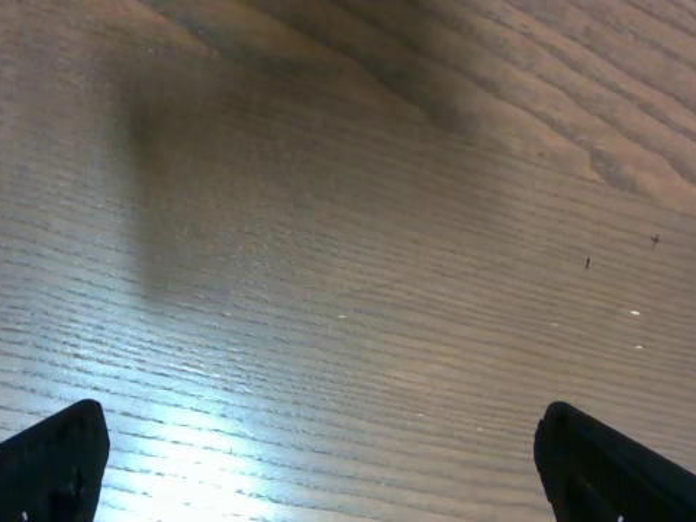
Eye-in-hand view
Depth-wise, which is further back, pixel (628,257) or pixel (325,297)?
pixel (628,257)
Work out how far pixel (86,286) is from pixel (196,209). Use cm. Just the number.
5
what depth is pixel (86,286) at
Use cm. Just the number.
16
